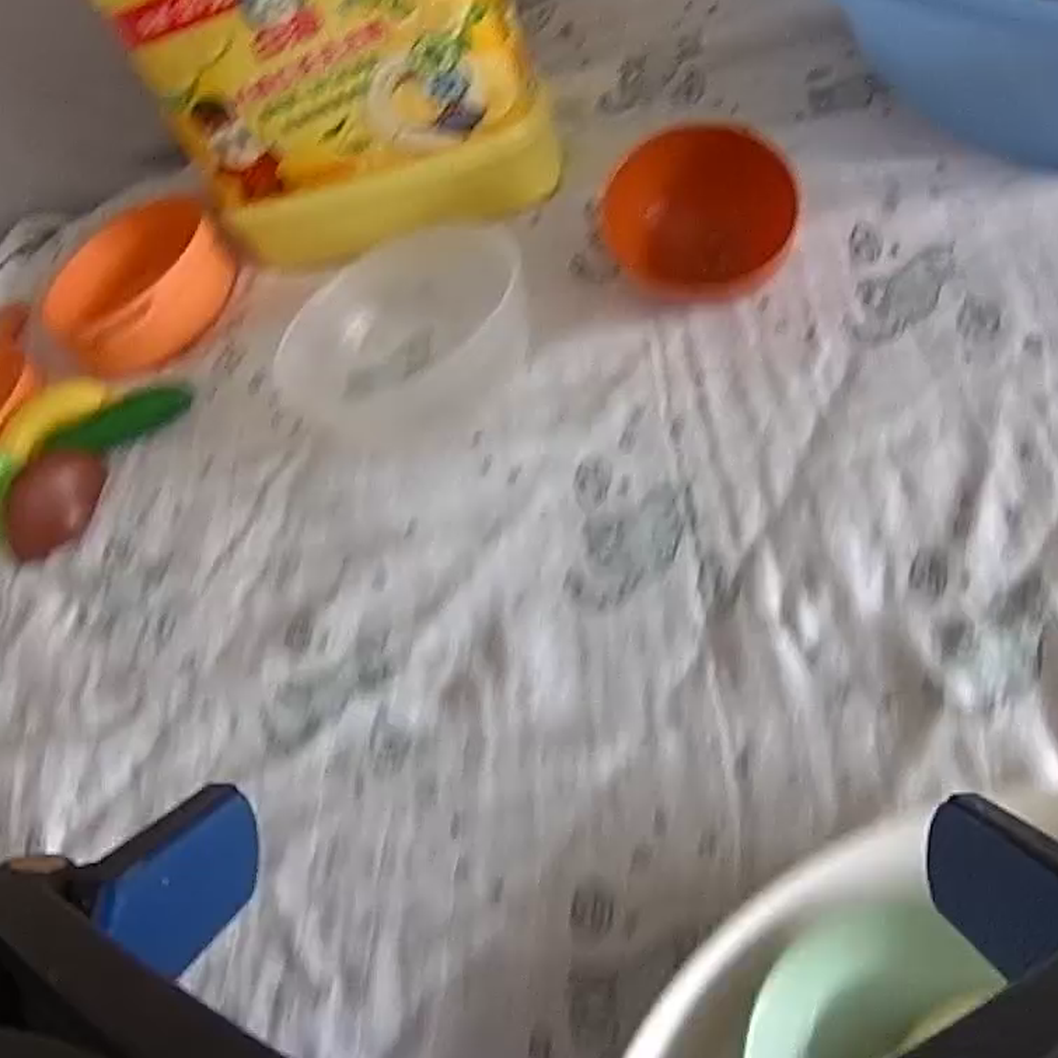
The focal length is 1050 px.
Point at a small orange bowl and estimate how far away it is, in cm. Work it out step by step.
Position in the image: (701, 209)
Edge pixels: (600, 212), (796, 212)
Size in the image = 796 − 600 = 196 px
Real size ≈ 6.5 cm
Depth = focal length × real size / size in the image = 1050 × 6.5 / 196 = 34.8 cm
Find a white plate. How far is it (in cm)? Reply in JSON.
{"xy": [692, 1032], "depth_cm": 20.6}
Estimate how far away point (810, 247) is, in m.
0.353
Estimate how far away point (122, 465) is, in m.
0.402
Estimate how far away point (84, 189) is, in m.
0.575
